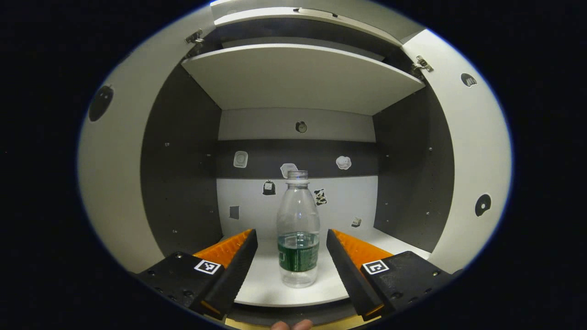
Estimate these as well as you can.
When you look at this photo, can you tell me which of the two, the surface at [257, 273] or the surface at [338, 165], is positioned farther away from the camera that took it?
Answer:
surface at [338, 165]
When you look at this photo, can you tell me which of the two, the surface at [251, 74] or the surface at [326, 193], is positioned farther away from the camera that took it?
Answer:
surface at [326, 193]
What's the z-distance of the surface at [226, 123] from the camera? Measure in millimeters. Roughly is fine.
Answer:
369
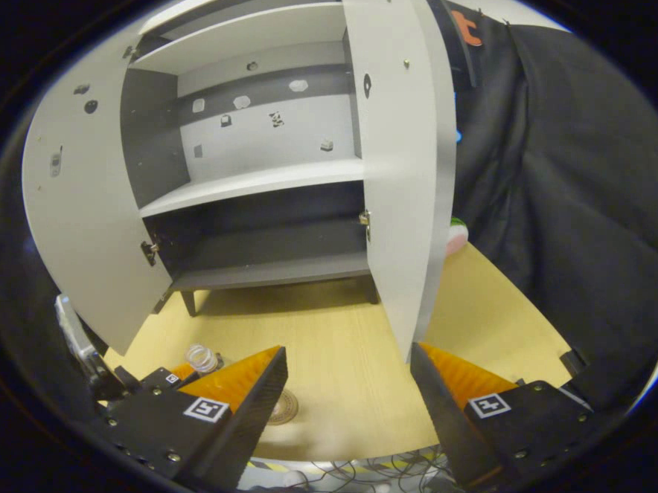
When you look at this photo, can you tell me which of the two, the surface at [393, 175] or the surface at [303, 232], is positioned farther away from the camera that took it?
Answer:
surface at [303, 232]
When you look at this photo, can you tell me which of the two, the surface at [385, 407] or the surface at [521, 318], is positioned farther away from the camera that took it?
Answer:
surface at [521, 318]
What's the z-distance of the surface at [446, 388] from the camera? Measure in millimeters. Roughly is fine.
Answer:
83
